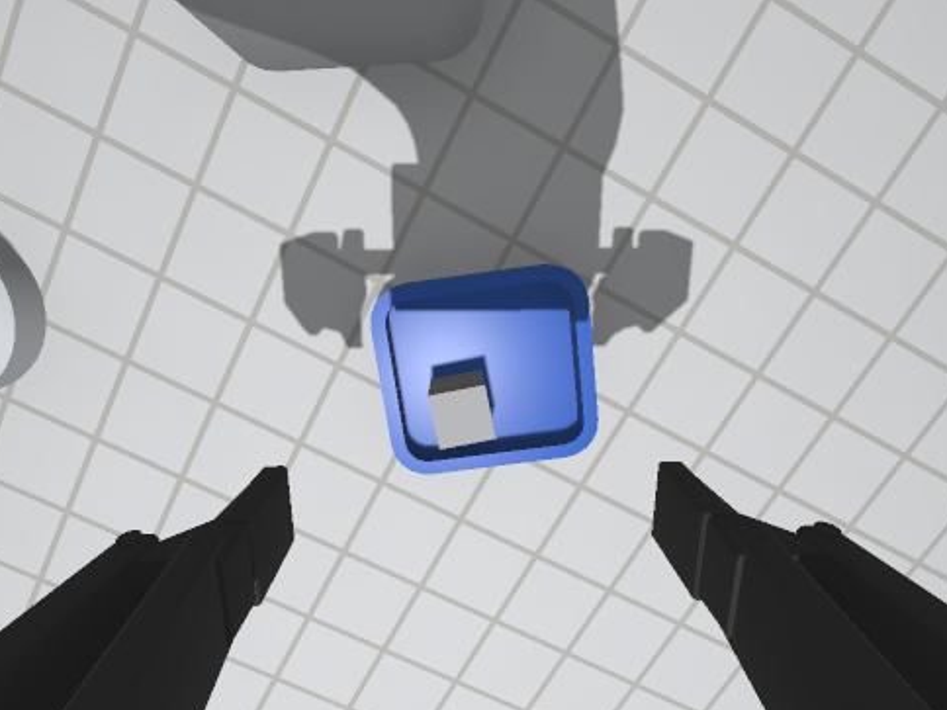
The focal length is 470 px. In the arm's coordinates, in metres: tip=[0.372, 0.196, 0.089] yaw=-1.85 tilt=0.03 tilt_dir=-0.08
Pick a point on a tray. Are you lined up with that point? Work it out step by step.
Tray: at (499, 343)
Spot straight below the gripper: (467, 404)
Gap right in the picture ≈ 0.017 m
Gap up in the picture ≈ 0.023 m
Picture right, in the arm's axes = (cos(yaw), sin(yaw)) = (cos(-1.85), sin(-1.85)) = (-0.276, -0.961)
Picture up, in the arm's axes = (-sin(yaw), cos(yaw)) = (0.961, -0.276)
Move = gap right · picture right + gap up · picture up = 0.017 · (-0.276, -0.961) + 0.023 · (0.961, -0.276) = (0.017, -0.023) m
New position = tip + move = (0.372, 0.196) + (0.017, -0.023) = (0.389, 0.173) m
Distance to move = √(0.017² + (-0.023)²) = 0.029 m
Lined up (within 0.02 m)? 0.029 ≥ 0.02, so no
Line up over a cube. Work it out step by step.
Cube: at (460, 409)
Spot straight below the gripper: (467, 404)
Gap right in the picture ≈ -0.002 m
Gap up in the picture ≈ -0.003 m
Picture right, in the arm's axes = (cos(yaw), sin(yaw)) = (cos(-1.85), sin(-1.85)) = (-0.276, -0.961)
Picture up, in the arm's axes = (-sin(yaw), cos(yaw)) = (0.961, -0.276)
Move = gap right · picture right + gap up · picture up = -0.002 · (-0.276, -0.961) + (-0.003) · (0.961, -0.276) = (-0.002, 0.003) m
New position = tip + move = (0.372, 0.196) + (-0.002, 0.003) = (0.370, 0.199) m
Distance to move = √((-0.002)² + 0.003²) = 0.004 m
Lined up before the move (within 0.02 m)? 0.004 < 0.02, so yes
